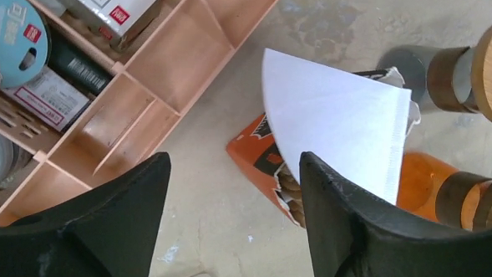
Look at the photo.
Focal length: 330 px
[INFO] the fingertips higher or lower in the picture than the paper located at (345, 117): lower
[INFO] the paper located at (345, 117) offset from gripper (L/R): 75 mm to the right
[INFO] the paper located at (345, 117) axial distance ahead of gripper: 68 mm
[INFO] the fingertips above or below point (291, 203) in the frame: above
